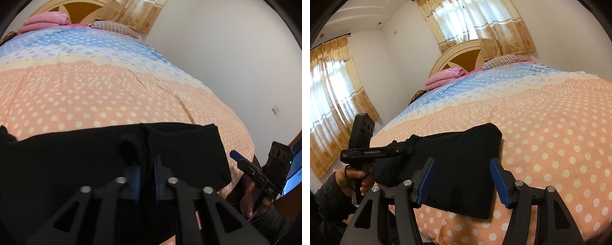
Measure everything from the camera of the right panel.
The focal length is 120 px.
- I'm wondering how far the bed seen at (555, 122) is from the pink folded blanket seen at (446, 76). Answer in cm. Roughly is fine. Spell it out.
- One hundred sixty centimetres
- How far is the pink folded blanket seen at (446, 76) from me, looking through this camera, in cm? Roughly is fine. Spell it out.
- One hundred fifty-one centimetres
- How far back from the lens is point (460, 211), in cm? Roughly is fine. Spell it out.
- Eleven centimetres
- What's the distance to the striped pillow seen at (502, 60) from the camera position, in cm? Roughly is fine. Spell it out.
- One hundred twenty-eight centimetres
